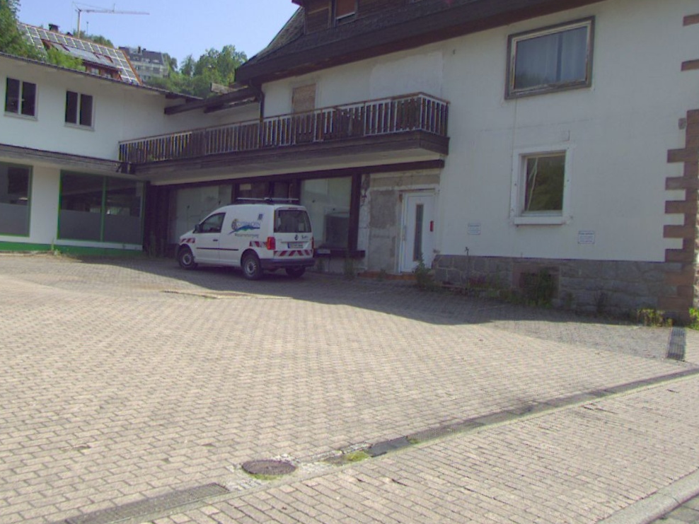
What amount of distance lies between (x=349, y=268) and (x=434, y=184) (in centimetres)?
296

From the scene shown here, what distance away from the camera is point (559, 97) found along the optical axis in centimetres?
1633

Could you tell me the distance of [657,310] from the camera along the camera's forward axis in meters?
14.7

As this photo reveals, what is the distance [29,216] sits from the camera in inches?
884

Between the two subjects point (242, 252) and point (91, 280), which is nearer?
point (91, 280)

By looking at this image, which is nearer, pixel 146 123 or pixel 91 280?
pixel 91 280

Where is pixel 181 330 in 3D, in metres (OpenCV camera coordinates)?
(-2.13, 0.85, 8.72)

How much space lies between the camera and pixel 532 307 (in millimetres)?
14950

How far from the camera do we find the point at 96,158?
2304 centimetres

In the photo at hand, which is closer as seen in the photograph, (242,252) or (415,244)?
(242,252)

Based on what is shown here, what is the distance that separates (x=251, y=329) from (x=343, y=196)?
1133 cm

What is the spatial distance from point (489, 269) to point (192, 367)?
11.3 metres

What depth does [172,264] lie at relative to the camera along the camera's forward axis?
808 inches

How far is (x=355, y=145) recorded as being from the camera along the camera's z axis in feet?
60.0

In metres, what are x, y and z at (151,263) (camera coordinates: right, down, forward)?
(-6.17, 0.03, 21.19)

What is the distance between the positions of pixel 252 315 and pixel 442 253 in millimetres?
8520

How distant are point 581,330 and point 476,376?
5.08 m

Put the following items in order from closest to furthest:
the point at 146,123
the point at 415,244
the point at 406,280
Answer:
the point at 406,280 < the point at 415,244 < the point at 146,123

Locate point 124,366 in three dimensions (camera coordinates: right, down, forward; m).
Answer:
(-2.21, 1.00, 6.67)

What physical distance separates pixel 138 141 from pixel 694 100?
59.2ft

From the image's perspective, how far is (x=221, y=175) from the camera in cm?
2359

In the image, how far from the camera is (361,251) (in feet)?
63.8

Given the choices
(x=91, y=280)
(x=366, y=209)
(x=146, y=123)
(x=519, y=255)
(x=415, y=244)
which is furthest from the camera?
(x=146, y=123)
